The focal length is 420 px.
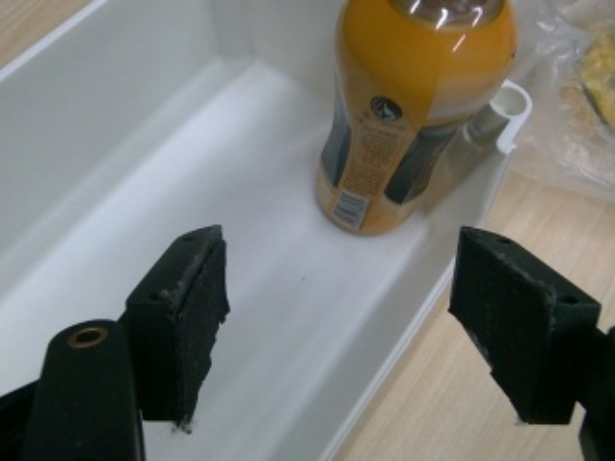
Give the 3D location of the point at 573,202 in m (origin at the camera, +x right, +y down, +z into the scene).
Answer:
(0.165, -0.017, 0.259)

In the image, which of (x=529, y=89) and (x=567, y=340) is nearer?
(x=567, y=340)

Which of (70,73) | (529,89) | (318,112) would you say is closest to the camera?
(70,73)

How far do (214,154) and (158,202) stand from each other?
4.5 centimetres

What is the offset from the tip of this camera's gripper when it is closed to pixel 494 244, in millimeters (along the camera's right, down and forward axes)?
(32, -4, -24)

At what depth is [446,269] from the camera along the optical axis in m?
0.211

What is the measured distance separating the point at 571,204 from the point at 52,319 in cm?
30.8

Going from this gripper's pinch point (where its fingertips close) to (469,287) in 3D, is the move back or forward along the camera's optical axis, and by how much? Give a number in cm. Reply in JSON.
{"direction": "back", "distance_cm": 1.9}

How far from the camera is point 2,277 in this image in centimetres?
22.4

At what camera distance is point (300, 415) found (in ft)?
0.684

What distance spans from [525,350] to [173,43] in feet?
0.800

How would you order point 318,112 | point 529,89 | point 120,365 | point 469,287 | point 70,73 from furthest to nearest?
point 318,112 > point 529,89 > point 70,73 > point 469,287 > point 120,365

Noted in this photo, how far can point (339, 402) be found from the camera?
0.653 feet

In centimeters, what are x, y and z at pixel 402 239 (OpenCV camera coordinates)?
(5.5, 0.5, 24.3)

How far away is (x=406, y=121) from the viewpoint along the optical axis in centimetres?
14.0

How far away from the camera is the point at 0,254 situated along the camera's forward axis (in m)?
0.225

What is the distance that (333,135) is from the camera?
0.627ft

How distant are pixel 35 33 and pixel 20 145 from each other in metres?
0.143

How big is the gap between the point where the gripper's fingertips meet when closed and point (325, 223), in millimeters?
131

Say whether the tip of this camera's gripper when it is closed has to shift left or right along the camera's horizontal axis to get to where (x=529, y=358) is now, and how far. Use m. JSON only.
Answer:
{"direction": "right", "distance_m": 0.031}

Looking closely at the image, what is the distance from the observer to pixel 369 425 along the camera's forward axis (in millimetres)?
210

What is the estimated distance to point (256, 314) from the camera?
0.741ft

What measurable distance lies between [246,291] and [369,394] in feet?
0.277

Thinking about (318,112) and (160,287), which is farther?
(318,112)

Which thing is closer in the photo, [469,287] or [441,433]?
[469,287]

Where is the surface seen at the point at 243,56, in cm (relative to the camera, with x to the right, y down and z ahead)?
(-4.3, -11.7, 28.0)

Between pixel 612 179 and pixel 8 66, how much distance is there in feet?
1.068
